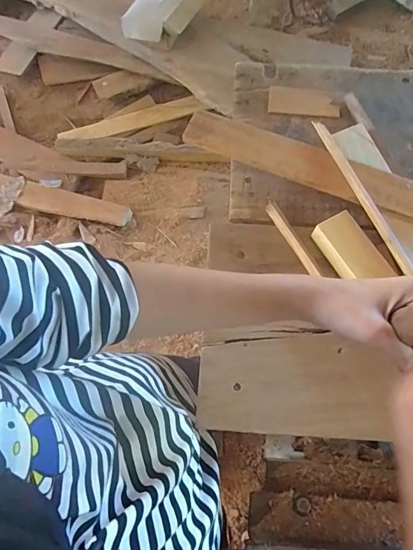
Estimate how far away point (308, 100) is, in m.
0.602
